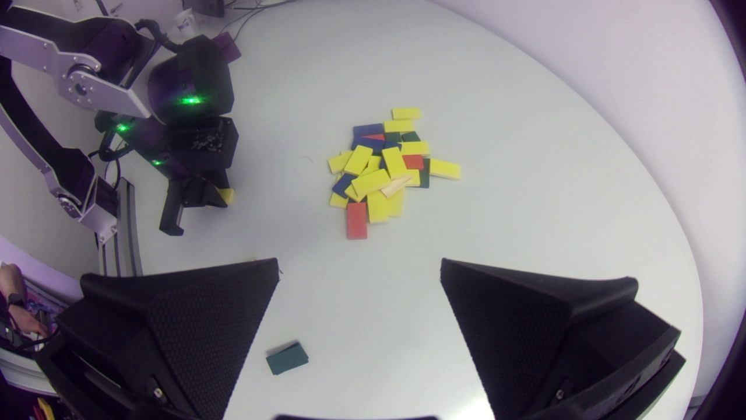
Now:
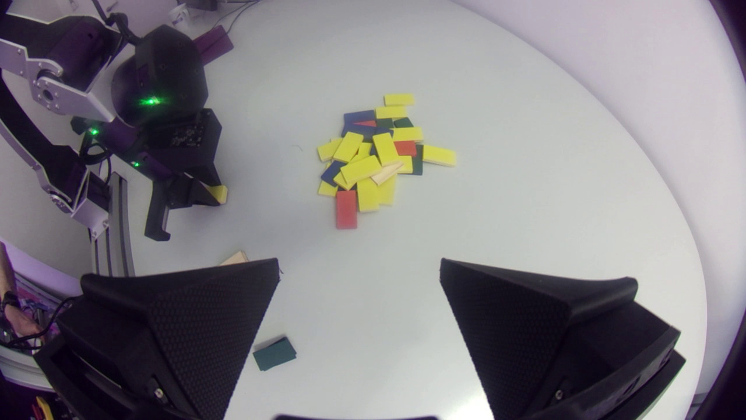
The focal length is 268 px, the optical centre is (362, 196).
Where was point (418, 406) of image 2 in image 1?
[419, 407]
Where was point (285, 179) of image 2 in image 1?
[296, 189]
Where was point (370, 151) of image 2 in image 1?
[380, 165]
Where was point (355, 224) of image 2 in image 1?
[365, 235]
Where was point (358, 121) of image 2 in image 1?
[367, 134]
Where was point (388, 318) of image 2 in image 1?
[396, 323]
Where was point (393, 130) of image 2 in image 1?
[401, 144]
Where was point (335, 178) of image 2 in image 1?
[346, 191]
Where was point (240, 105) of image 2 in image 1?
[249, 114]
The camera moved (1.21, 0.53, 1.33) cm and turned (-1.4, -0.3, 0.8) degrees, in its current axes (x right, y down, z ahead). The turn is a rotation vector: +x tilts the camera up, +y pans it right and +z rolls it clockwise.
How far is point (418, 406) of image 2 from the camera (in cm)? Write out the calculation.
In image 1: (419, 407)
Lens distortion: too large to triangulate
Depth by eye ≈ 19.3 cm
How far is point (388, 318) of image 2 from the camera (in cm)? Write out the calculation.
In image 1: (396, 323)
Lens distortion: too large to triangulate
Depth by eye ≈ 23.9 cm
